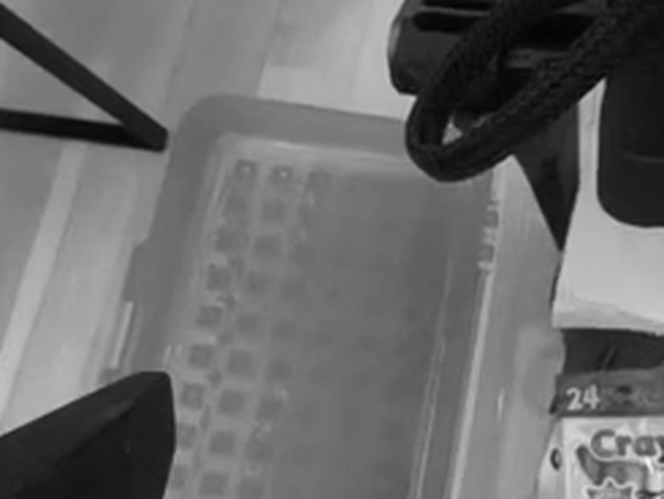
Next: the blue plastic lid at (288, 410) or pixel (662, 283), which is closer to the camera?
pixel (662, 283)

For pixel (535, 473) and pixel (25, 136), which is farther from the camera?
pixel (25, 136)

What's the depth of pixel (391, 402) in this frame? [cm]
36.3

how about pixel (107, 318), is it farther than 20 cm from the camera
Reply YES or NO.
YES

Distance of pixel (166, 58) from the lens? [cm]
45.1

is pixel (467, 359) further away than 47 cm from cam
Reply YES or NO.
NO

